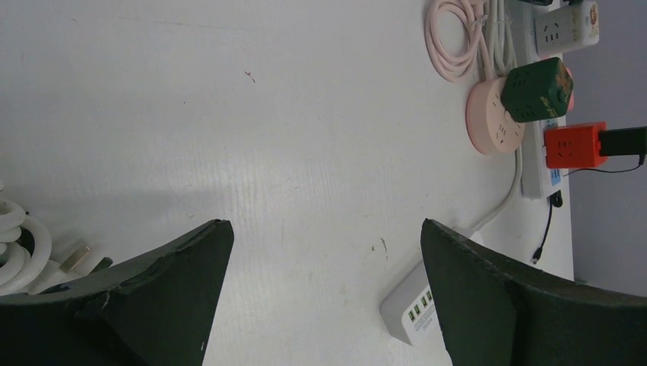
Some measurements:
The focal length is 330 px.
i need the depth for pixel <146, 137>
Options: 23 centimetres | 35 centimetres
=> 23 centimetres
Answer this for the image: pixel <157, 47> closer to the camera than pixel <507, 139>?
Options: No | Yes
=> Yes
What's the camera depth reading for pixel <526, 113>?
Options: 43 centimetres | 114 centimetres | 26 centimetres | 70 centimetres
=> 43 centimetres
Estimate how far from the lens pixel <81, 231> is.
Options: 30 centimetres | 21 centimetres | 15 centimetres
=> 21 centimetres
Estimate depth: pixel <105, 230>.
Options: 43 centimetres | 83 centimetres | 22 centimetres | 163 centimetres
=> 22 centimetres
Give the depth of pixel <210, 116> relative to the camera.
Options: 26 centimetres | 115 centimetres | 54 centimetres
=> 26 centimetres
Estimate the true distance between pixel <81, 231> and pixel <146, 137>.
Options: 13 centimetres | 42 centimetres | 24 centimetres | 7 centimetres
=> 7 centimetres
